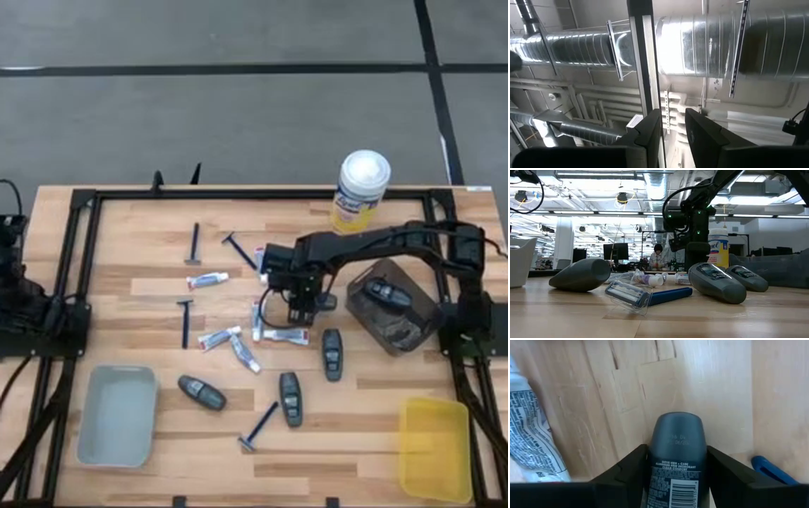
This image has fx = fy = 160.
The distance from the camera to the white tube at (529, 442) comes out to 9 cm.
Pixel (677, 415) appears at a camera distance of 9 cm.
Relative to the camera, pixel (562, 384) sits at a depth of 9 cm.
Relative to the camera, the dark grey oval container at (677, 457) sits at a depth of 8 cm.
